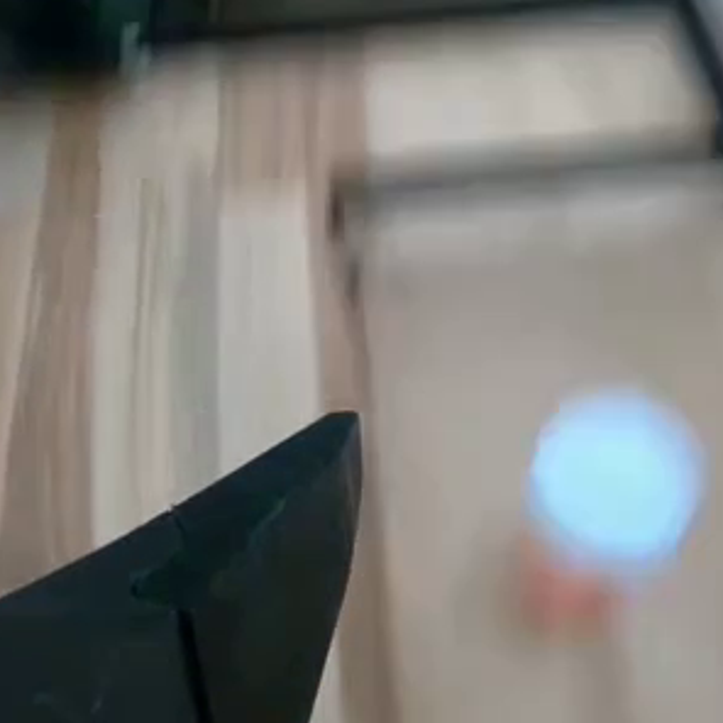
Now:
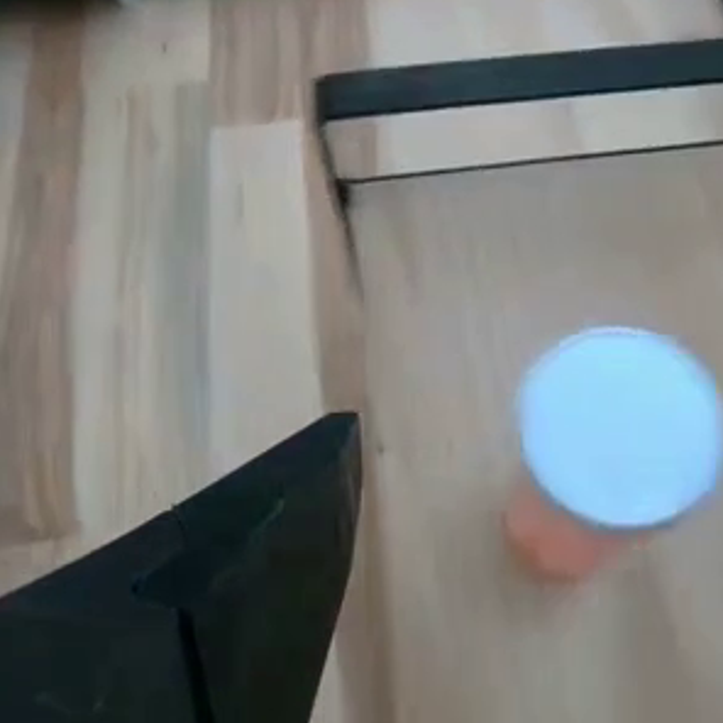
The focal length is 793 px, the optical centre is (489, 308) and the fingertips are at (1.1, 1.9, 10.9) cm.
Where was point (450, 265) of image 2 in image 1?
[447, 339]
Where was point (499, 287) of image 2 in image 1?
[491, 359]
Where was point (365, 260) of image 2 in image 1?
[371, 336]
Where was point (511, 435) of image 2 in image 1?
[509, 499]
